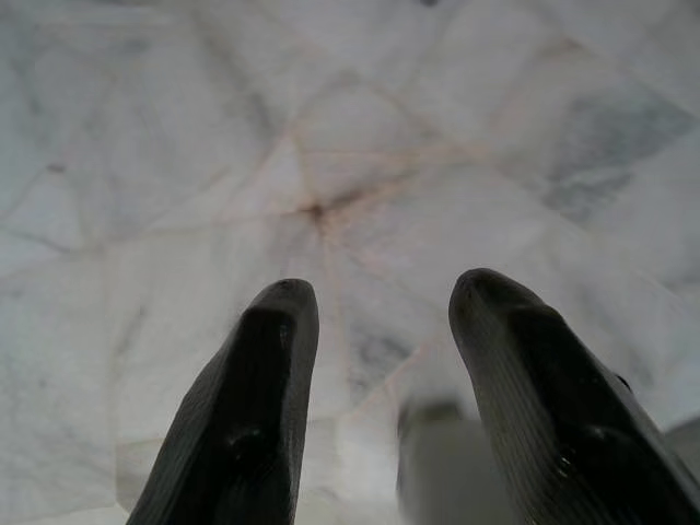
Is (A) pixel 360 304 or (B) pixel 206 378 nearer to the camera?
(B) pixel 206 378

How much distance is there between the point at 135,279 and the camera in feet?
2.57

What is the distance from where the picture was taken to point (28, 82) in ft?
2.82

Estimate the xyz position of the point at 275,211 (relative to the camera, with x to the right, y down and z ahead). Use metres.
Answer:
(-0.131, -0.086, 0.762)

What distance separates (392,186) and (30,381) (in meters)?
0.71

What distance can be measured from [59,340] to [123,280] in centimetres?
15.2

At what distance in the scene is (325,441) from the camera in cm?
67.2

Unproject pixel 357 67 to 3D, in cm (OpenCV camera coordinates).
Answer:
(1.1, -35.3, 79.8)

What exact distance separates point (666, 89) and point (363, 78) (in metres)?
0.54

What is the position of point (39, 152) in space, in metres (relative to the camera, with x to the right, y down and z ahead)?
(-0.594, -0.209, 0.840)

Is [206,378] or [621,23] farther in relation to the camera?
[621,23]

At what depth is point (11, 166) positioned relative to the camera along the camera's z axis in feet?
2.76

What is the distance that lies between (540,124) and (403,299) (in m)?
0.40

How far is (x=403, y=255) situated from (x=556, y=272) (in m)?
0.26

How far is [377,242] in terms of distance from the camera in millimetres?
726

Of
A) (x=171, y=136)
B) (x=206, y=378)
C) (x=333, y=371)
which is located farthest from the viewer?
(x=171, y=136)

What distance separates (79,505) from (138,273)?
1.255 feet

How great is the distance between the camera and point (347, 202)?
748mm

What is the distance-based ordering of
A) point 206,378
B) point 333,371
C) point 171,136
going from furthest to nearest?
point 171,136 > point 333,371 > point 206,378

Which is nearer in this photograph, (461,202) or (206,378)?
(206,378)

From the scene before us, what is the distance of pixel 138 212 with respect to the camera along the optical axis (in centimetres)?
80.4

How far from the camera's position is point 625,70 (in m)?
0.78

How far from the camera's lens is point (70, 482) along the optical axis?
0.72 meters
